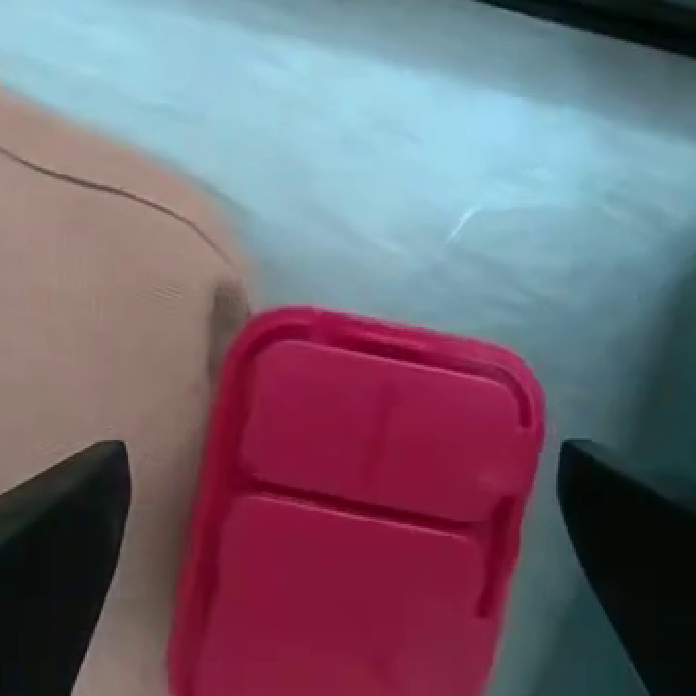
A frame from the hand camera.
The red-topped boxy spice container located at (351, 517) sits 1.3 centimetres from the gripper's fingertips.
